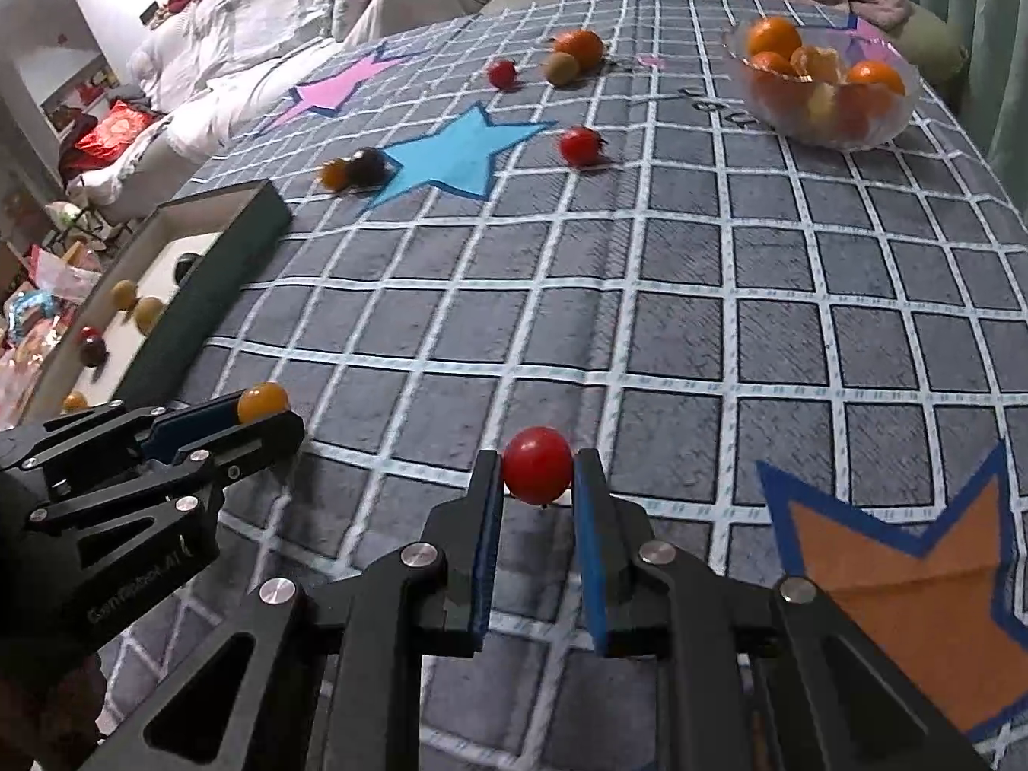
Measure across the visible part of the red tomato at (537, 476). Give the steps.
Actual span ≈ 1.9 cm
Edges: (537, 427), (537, 504)
Apparent span = 504 - 427 = 77 px
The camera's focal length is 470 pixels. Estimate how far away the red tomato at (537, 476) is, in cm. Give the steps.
Distance = focal length * actual span / apparent span = 470 * 1.9 / 77 = 11.6 cm
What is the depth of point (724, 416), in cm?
14.1
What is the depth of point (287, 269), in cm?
24.3
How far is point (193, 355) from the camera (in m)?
0.222
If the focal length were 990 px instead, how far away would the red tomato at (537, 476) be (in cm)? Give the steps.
Distance = focal length * actual span / apparent span = 990 * 1.9 / 77 = 24.4 cm
